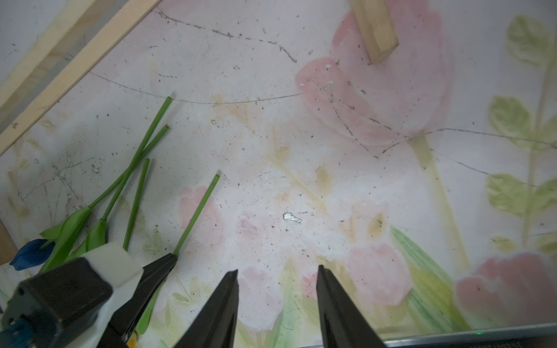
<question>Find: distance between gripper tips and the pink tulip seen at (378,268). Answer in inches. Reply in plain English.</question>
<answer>The straight-line distance between the gripper tips and the pink tulip seen at (378,268) is 5.0 in.</answer>
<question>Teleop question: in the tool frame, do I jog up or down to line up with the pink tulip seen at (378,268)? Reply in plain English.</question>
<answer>To aim directly at the pink tulip seen at (378,268), the end effector must shift, in its own frame, down.</answer>
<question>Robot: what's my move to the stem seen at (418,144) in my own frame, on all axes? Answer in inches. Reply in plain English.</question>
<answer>Using the gripper's own axes, the move from the fingertips to the stem seen at (418,144) is 4.3 in to the right, 1.5 in up and 3.2 in forward.</answer>
